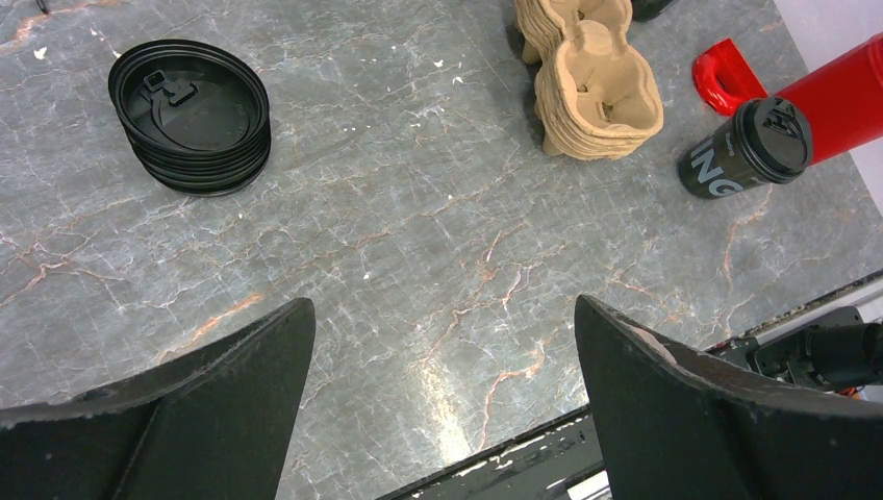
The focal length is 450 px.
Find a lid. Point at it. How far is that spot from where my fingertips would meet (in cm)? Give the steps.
Where the fingertips would meet: pixel (442, 307), depth: about 14.9 cm
Lid: pixel (777, 124), depth: about 43.6 cm
Ahead = object depth - fingertip depth = 43.6 - 14.9 = 28.7 cm
Right of the fingertips: about 32.3 cm
Down from the fingertips: about -14.3 cm
Straight-line distance = sqrt(ahead^2 + right^2 + down^2) = sqrt(28.7^2 + 32.3^2 + (-14.3)^2) = 45.5 cm
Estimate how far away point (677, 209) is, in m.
0.502
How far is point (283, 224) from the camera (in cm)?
35.5
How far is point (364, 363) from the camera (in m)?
0.348
